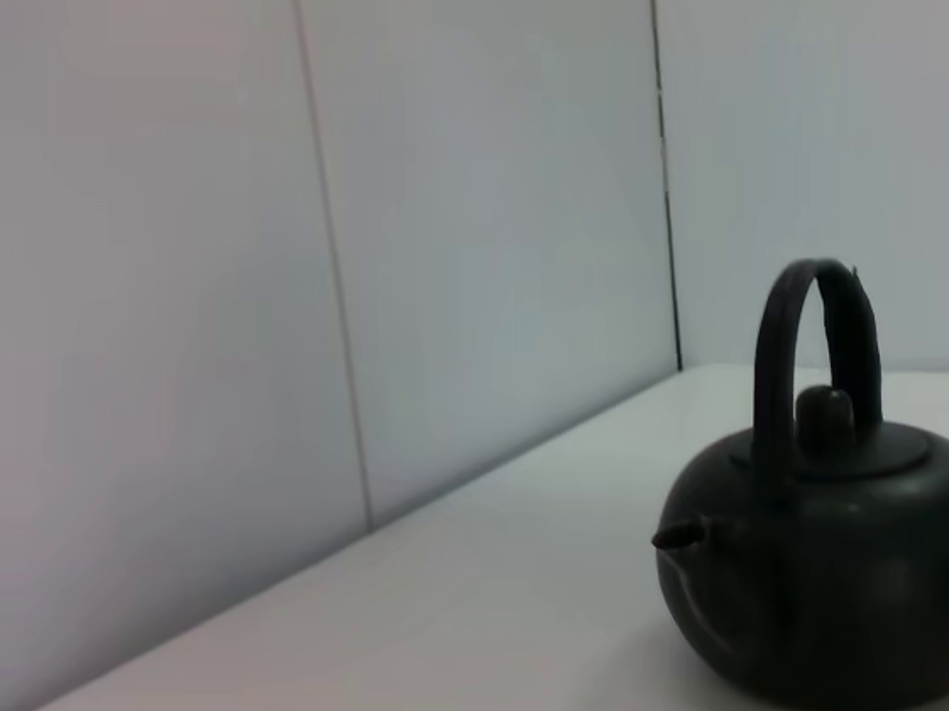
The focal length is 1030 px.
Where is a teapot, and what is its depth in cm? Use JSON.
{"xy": [846, 574], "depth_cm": 34.2}
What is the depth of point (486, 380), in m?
0.71
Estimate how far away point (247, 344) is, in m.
0.55
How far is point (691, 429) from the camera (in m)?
0.75
